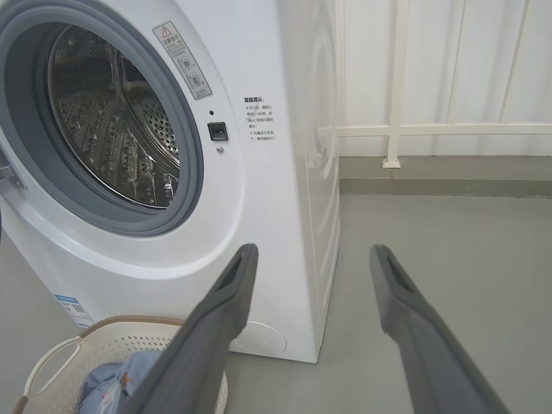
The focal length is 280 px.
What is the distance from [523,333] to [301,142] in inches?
23.04

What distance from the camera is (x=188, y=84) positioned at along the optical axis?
32.1 centimetres

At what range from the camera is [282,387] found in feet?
1.661

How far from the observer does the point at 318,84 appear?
1.375ft

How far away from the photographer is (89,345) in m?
0.525

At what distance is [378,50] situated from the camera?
947 mm

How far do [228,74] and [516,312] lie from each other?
2.308ft

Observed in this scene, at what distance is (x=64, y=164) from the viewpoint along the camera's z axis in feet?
1.647

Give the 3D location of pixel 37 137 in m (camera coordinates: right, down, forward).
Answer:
(-0.372, -0.109, 0.465)

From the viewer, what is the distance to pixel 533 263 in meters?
0.649

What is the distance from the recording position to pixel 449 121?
0.994 meters

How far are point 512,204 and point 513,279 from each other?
15.35 inches

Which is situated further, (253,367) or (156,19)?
(253,367)

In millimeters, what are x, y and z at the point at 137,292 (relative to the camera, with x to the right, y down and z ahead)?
(-250, 154, 536)

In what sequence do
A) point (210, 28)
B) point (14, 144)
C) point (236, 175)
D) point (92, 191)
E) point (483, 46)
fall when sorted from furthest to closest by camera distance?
point (483, 46), point (92, 191), point (14, 144), point (236, 175), point (210, 28)

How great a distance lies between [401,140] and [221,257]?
987mm

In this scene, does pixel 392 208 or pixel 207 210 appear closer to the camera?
pixel 207 210

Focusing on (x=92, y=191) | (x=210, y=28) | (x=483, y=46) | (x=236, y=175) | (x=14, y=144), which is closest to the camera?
(x=210, y=28)

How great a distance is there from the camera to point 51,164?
18.93 inches

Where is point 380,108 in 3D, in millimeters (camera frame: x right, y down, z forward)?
(393, -372, 1042)

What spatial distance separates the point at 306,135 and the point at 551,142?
3.927ft

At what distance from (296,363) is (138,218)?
38.5 cm

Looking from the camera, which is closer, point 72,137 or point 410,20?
point 72,137
